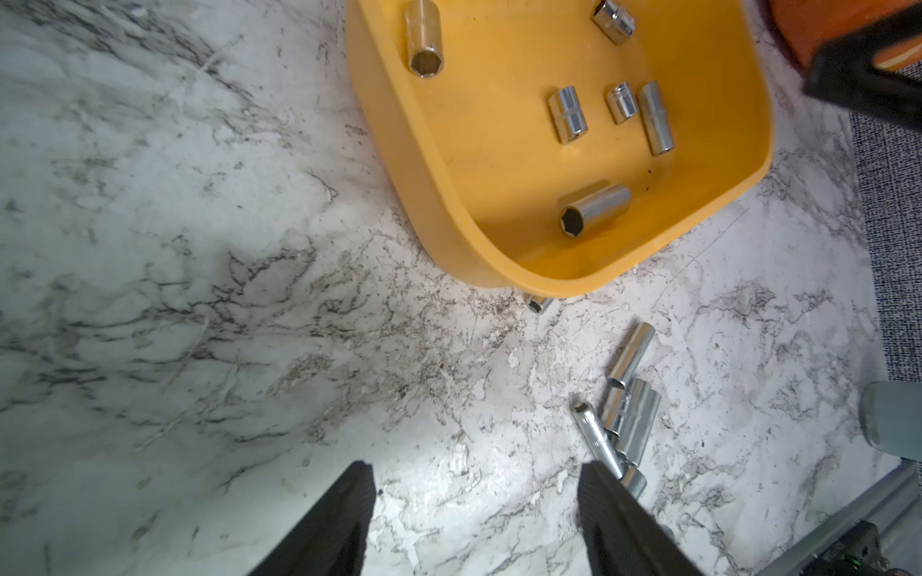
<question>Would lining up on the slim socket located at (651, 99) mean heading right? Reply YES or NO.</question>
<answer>YES</answer>
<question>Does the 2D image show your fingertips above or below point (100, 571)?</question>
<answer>above</answer>
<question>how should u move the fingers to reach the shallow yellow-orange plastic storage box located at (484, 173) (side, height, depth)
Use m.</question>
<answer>0.01m right, 0.06m up, 0.12m forward</answer>
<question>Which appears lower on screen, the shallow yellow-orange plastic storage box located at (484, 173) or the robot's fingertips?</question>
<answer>the robot's fingertips</answer>
